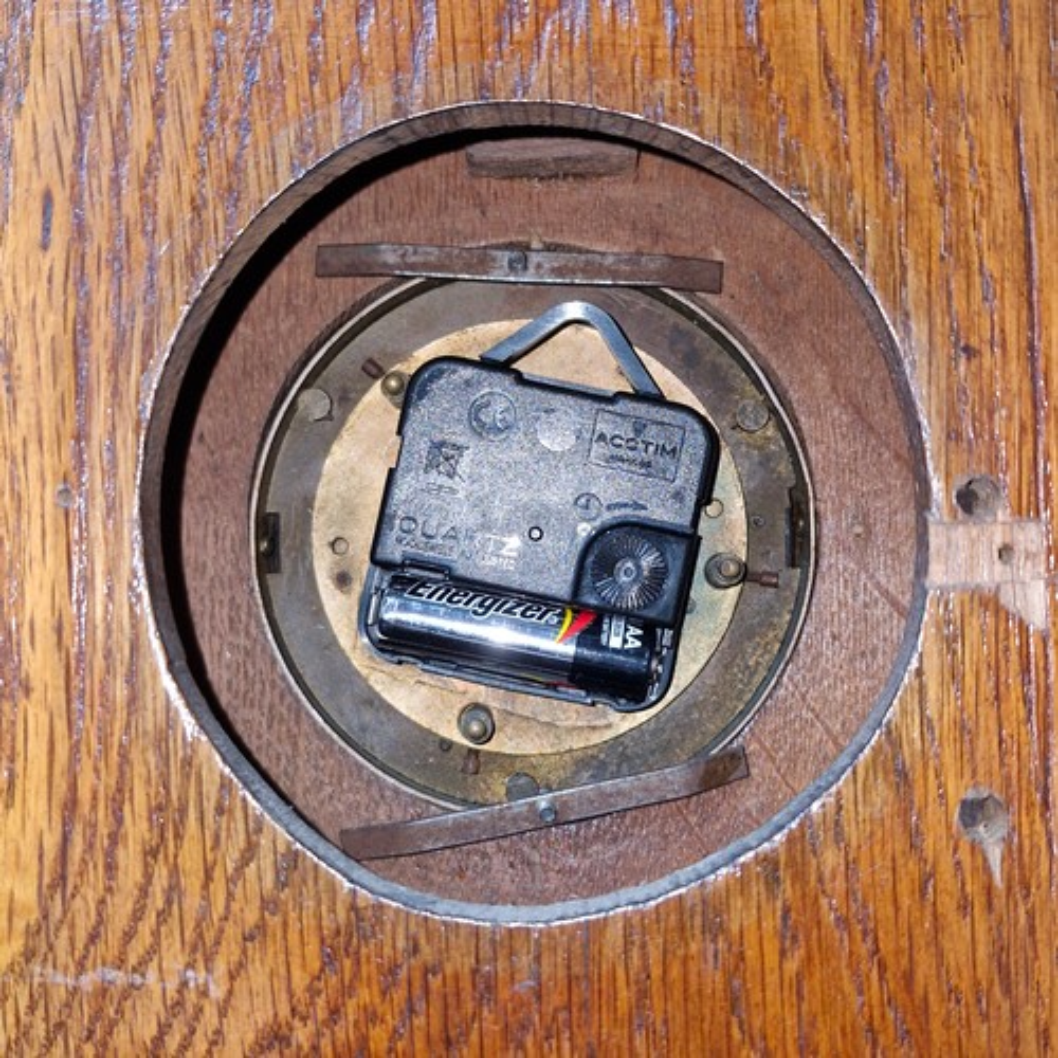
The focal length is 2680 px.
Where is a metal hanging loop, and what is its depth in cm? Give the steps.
Pixel: (561, 322)
Edge pixels: (494, 345), (637, 354)
Size in pixels = √((637 - 494)² + (354 - 345)²) = 143 px
Actual size ≈ 2.5 cm
Distance from the camera = focal length · actual size / size in pixels = 2680 · 2.5 / 143 = 46.9 cm
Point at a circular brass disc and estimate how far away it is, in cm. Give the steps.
Pixel: (345, 511)
Edge pixels: (257, 523), (811, 561)
Size in pixels = √((811 - 257)² + (561 - 523)²) = 555 px
Actual size ≈ 9.7 cm
Distance from the camera = focal length · actual size / size in pixels = 2680 · 9.7 / 555 = 46.8 cm
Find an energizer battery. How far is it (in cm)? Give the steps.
Pixel: (517, 640)
Edge pixels: (369, 610), (661, 669)
Size in pixels = √((661 - 369)² + (669 - 610)²) = 298 px
Actual size ≈ 5.0 cm
Distance from the camera = focal length · actual size / size in pixels = 2680 · 5.0 / 298 = 45.0 cm
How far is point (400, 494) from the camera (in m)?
0.452
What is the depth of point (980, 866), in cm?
41.0
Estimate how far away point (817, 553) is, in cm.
46.4
